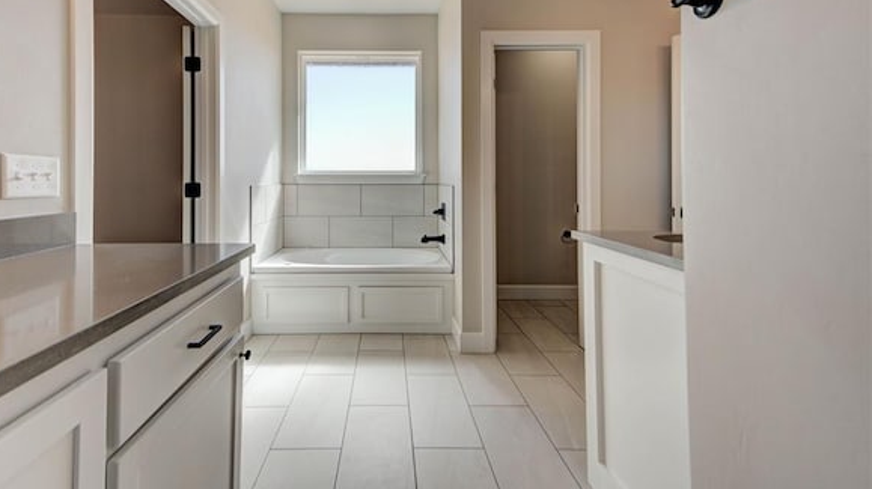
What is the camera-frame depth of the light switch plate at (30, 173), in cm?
114.6
